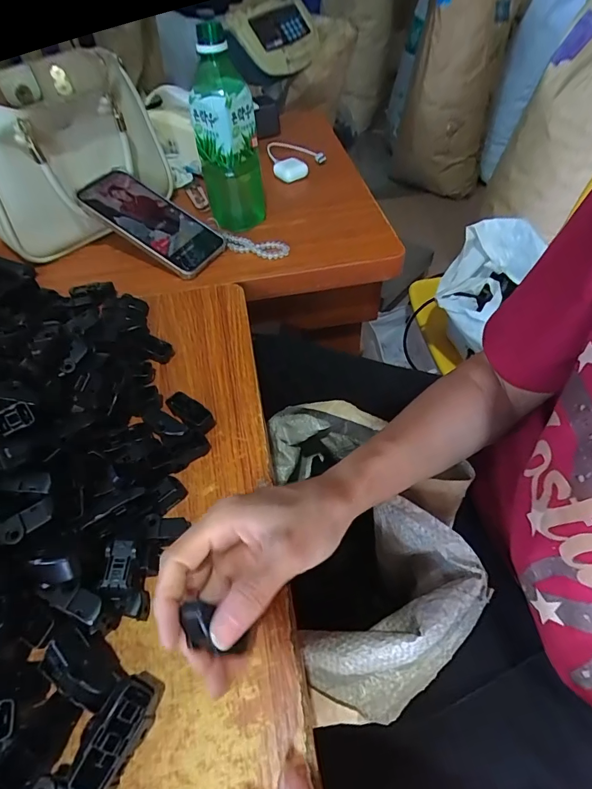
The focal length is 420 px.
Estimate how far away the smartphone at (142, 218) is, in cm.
51.4
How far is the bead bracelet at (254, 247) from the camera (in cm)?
51.9
